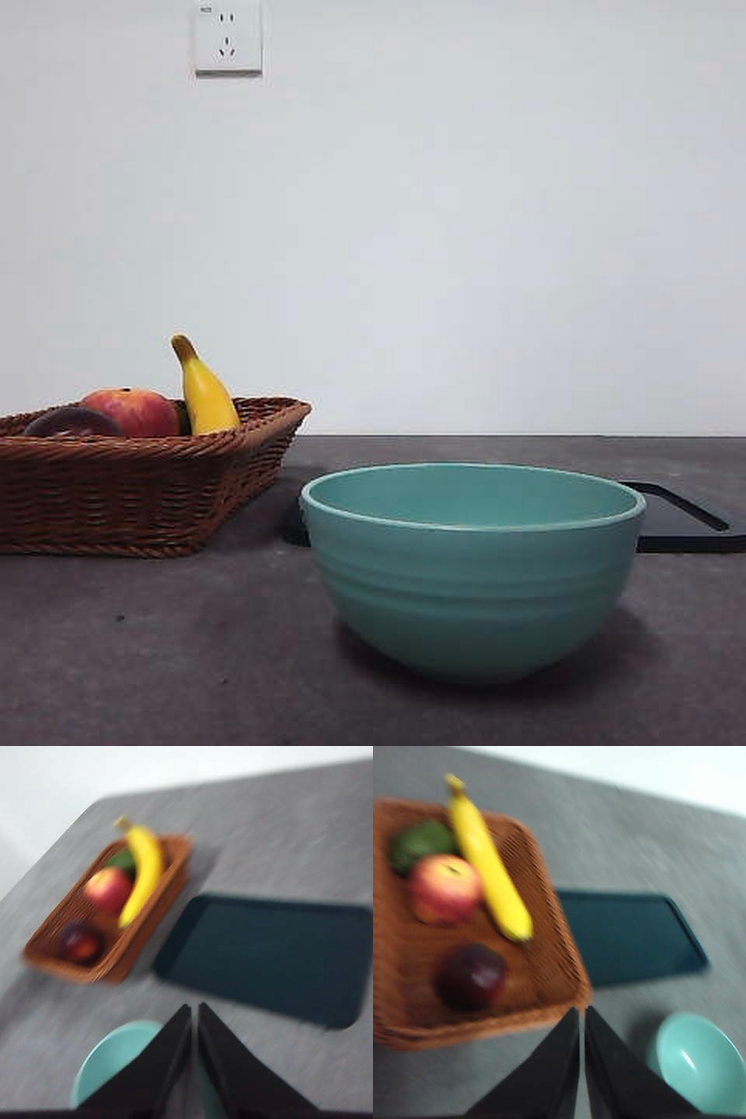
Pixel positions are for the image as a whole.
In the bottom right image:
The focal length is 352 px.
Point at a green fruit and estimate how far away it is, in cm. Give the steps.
Pixel: (422, 840)
Edges: (389, 858), (451, 833)
Size in pixels = sqrt((451 - 389)**2 + (858 - 833)**2) = 67 px
Physical size ~ 7.2 cm
Depth = focal length * physical size / size in pixels = 352 * 7.2 / 67 = 37.8 cm
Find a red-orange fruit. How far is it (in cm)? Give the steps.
Pixel: (444, 888)
Edges: (444, 854), (444, 922)
Size in pixels = 922 - 854 = 68 px
Physical size ~ 6.9 cm
Depth = focal length * physical size / size in pixels = 352 * 6.9 / 68 = 35.7 cm
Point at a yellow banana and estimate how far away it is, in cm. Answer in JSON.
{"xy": [487, 861], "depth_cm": 40.7}
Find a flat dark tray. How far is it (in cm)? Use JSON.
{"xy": [626, 937], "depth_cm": 52.2}
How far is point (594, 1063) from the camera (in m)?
0.096
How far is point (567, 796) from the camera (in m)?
0.700
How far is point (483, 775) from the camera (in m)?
0.613
